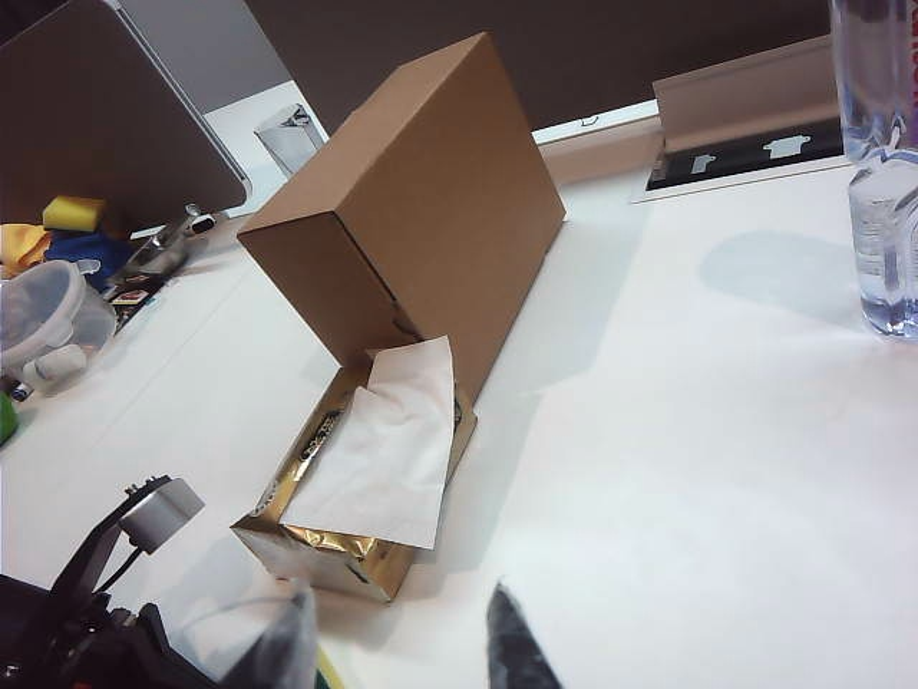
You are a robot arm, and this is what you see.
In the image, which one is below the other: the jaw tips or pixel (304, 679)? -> Pixel (304, 679) appears below the jaw tips in the image.
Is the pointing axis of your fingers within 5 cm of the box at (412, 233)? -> Nope.
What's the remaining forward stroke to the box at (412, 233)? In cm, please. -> Estimated 32.1 cm.
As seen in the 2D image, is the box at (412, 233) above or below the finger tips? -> The box at (412, 233) appears above the finger tips in the 2D image.
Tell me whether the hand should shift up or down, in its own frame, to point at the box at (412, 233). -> Go down.
